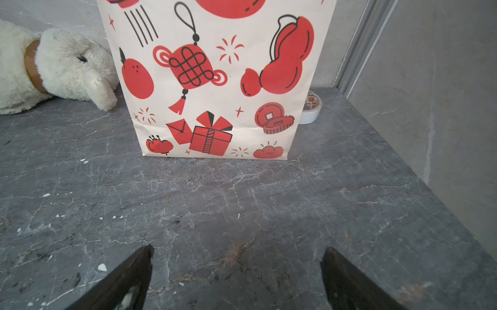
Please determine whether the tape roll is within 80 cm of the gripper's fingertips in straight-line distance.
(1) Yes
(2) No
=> 1
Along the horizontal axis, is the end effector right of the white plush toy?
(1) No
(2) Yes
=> 2
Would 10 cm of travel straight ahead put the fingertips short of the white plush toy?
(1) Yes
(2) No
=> 1
